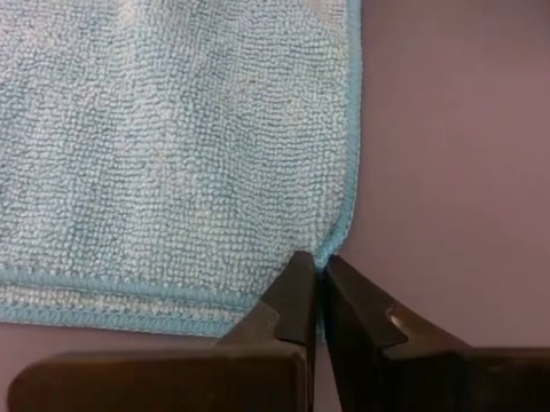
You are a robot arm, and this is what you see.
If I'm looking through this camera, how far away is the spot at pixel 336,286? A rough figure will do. 8 cm
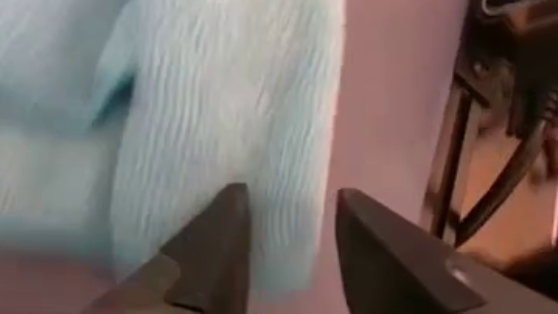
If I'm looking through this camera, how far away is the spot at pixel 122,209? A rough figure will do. 10 cm
